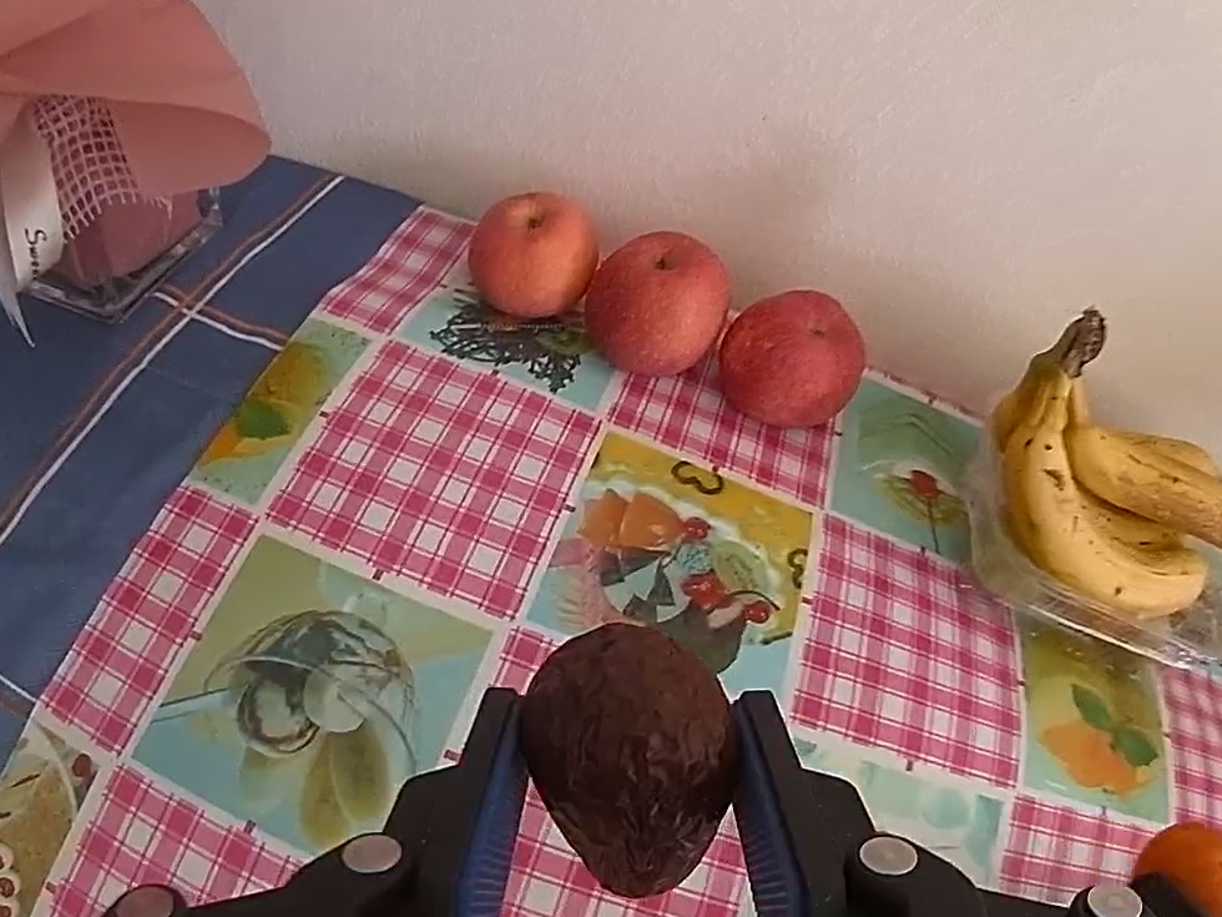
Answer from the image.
Input: How wide do my fingers need to spread to hold the dark wrinkled fruit at pixel (630, 741)? Report lengths in millimetres.
Output: 31 mm
Input: what depth is the dark wrinkled fruit at pixel (630, 741) at
Report lengths in millimetres.
Output: 102 mm
